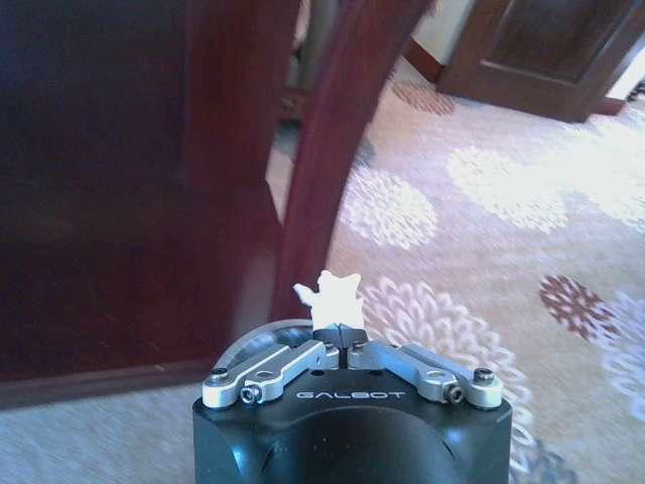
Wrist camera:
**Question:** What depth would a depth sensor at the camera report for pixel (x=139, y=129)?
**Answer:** Its depth is about 70.9 cm.

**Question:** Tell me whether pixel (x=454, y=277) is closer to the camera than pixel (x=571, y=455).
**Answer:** no

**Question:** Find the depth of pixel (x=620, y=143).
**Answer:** It's 196.4 cm away.

